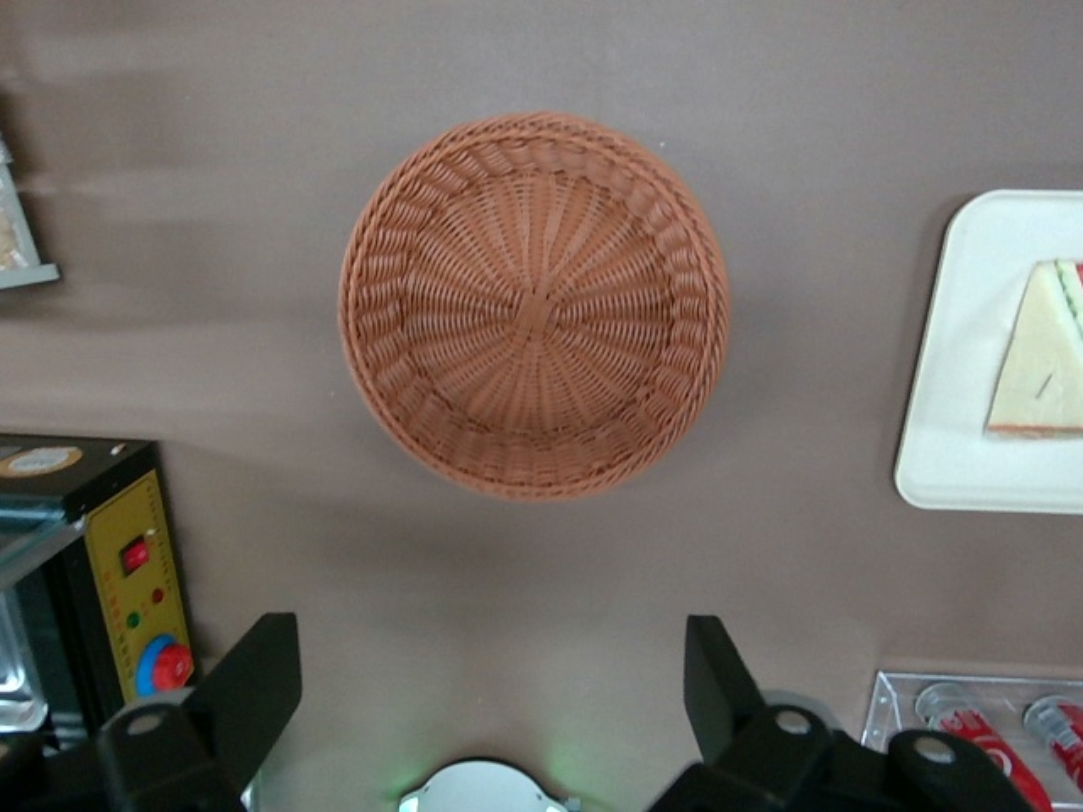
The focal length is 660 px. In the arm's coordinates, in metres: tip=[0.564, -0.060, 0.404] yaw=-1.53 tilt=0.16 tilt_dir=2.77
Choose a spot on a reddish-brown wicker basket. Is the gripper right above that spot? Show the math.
Reddish-brown wicker basket: pixel (537, 303)
Going straight down, the gripper lands at: (558, 330)
Offset right in the picture ≈ -0.017 m
Offset up in the picture ≈ 0.022 m
Picture right, in the arm's axes = (cos(yaw), sin(yaw)) = (cos(-1.53), sin(-1.53)) = (0.041, -0.999)
Picture up, in the arm's axes = (-sin(yaw), cos(yaw)) = (0.999, 0.041)
Move = offset right * picture right + offset up * picture up = -0.017 * (0.041, -0.999) + 0.022 * (0.999, 0.041) = (0.021, 0.018) m
Target = tip + move = (0.564, -0.060) + (0.021, 0.018) = (0.585, -0.042) m
Length of the move = sqrt(0.021^2 + 0.018^2) = 0.028 m
Lined up (within 0.02 m)? 0.028 >= 0.02, so no
